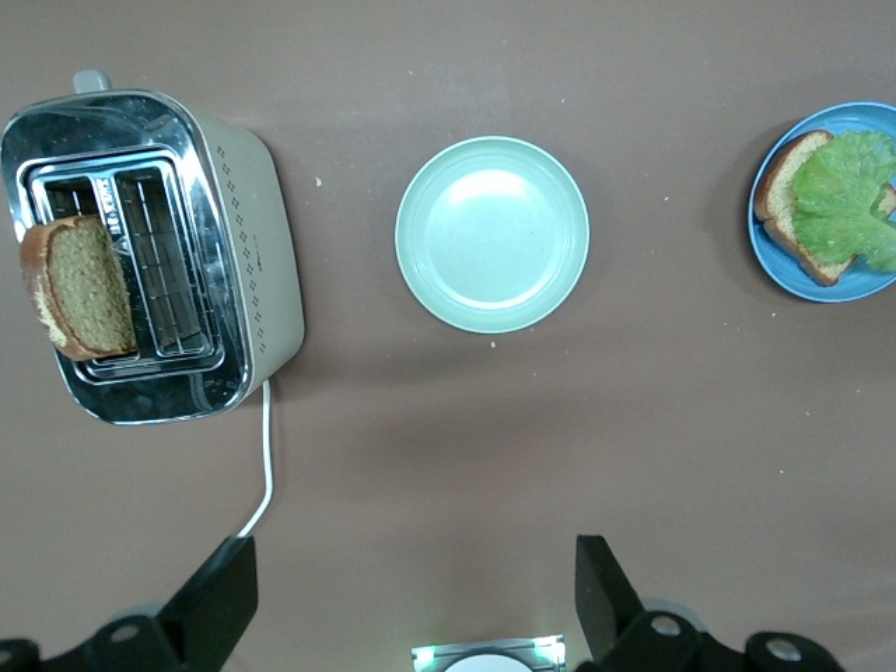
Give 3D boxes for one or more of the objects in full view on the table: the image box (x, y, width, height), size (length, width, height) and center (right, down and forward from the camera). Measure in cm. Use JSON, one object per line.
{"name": "blue plate", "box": [395, 137, 194, 196], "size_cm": [19.4, 19.3, 2.1], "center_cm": [4.5, -10.2, 56.9]}

